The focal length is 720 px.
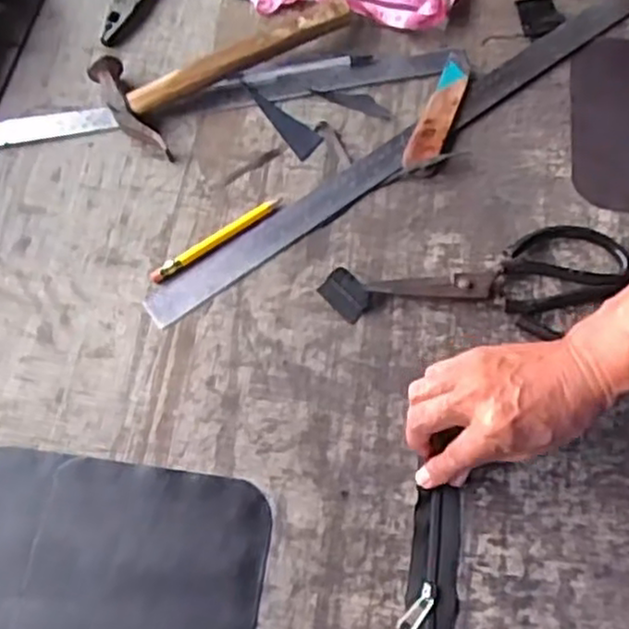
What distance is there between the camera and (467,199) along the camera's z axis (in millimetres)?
619

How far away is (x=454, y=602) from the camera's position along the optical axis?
19.48 inches

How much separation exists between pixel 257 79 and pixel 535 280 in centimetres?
31.5

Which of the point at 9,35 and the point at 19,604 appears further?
the point at 9,35

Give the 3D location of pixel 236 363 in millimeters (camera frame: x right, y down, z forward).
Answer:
(-61, 38, 567)

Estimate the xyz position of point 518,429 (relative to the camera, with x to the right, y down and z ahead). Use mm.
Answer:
(128, 72, 458)

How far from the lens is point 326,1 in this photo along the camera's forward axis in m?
0.66

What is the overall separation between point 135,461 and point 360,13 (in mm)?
469

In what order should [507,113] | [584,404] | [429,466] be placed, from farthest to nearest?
[507,113] > [429,466] > [584,404]

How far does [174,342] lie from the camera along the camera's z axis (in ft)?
1.89

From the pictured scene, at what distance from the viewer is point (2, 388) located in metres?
0.57

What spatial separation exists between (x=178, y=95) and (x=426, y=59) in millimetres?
236

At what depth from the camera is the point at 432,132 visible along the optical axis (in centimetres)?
63.5

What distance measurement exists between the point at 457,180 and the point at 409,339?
15.4 cm

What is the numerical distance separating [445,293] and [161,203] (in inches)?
10.04

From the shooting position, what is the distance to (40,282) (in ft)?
1.97

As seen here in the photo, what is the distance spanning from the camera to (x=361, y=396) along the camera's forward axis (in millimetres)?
557

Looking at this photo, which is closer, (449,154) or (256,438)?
(256,438)

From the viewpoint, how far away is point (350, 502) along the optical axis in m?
0.53

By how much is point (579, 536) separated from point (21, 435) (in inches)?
16.20

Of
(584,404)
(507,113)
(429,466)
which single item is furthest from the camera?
(507,113)

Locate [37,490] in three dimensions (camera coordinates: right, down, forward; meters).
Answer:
(-0.200, 0.127, 0.534)

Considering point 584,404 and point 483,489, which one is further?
point 483,489
